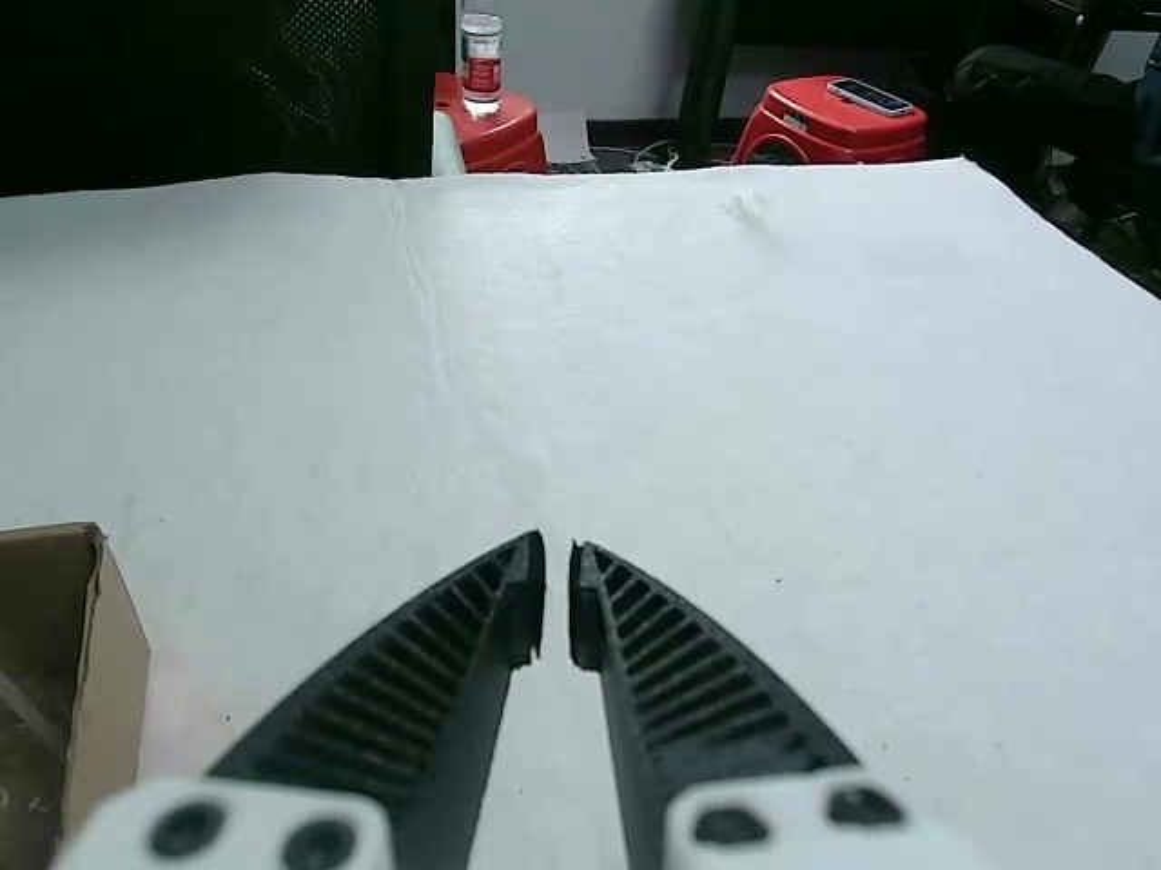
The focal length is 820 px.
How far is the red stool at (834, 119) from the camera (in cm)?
134.2
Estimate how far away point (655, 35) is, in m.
1.866
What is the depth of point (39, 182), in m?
0.470
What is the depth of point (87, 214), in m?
0.379
